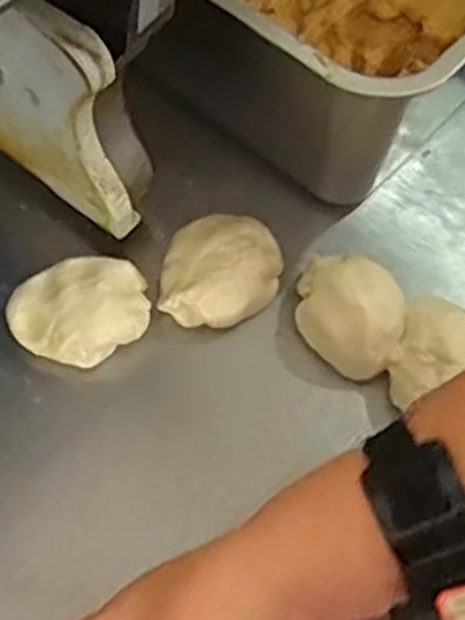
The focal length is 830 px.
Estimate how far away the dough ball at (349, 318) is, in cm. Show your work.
Edge pixels: (352, 254), (352, 380)
True span: about 8.0 cm
Apparent span = 380 - 254 = 126 px
Depth = focal length * true span / apparent span = 830 * 8.0 / 126 = 52.7 cm
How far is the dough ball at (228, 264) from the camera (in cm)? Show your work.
Edge pixels: (161, 268), (284, 268)
True span: about 7.9 cm
Apparent span = 284 - 161 = 123 px
Depth = focal length * true span / apparent span = 830 * 7.9 / 123 = 53.3 cm
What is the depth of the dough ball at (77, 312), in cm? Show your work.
Edge pixels: (4, 312), (151, 312)
True span: about 9.2 cm
Apparent span = 151 - 4 = 147 px
Depth = focal length * true span / apparent span = 830 * 9.2 / 147 = 51.9 cm
